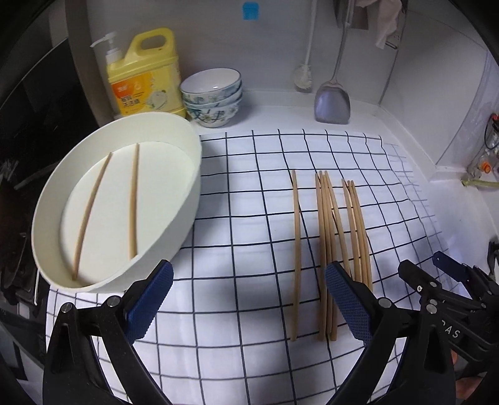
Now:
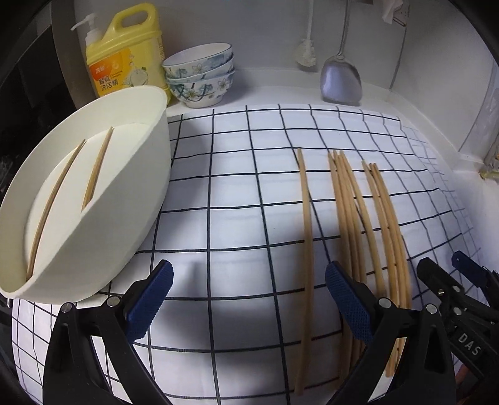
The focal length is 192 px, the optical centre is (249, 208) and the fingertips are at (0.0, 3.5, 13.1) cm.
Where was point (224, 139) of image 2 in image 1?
[236, 161]
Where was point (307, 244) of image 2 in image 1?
[296, 241]
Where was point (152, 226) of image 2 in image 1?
[190, 229]
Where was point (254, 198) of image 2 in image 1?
[260, 209]
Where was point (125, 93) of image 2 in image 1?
[153, 117]
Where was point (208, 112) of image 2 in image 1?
[221, 135]
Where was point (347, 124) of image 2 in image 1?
[333, 146]
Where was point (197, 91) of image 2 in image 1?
[211, 116]
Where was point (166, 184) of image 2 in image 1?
[199, 198]
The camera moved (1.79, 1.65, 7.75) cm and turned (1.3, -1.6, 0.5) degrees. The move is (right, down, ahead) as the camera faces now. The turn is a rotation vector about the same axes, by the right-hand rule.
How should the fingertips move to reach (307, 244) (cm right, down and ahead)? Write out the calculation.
In image 1: (296, 241)
Lens distortion: small
Without the rotation = (296, 241) rotated by (-1.3, 1.6, -0.5) degrees = (302, 245)
Disparity in x = 302 - 307 = -5 px, too small to triangulate
Depth: about 14.8 cm
Right of the camera: about 4.6 cm
Down from the camera: about 2.9 cm
From the fingertips = (right, down, depth) - fingertips = (4.6, 2.9, 14.8) - (0.0, 3.5, 13.1) = (4.6, -0.6, 1.7) cm
Between the fingers? no
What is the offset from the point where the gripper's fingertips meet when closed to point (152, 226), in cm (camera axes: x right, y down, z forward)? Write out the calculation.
In image 1: (190, 229)
Lens distortion: too large to triangulate
Depth: about 15.5 cm
Right of the camera: about -8.6 cm
Down from the camera: about 1.6 cm
From the fingertips = (right, down, depth) - fingertips = (-8.6, 1.6, 15.5) - (0.0, 3.5, 13.1) = (-8.6, -1.9, 2.4) cm
Between the fingers? no
